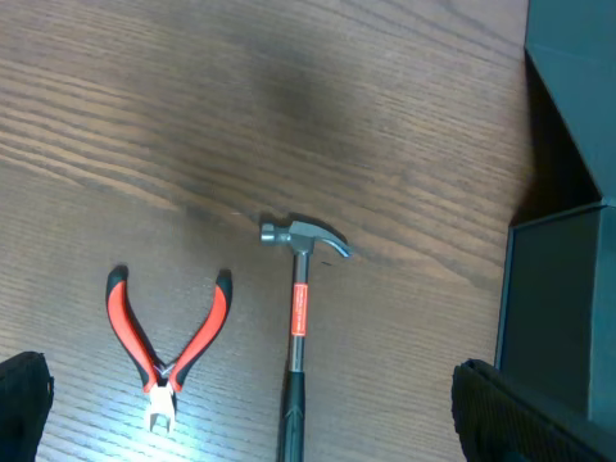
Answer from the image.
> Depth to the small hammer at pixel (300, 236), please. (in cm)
29.4
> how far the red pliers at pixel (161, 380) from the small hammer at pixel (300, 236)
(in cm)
13.5
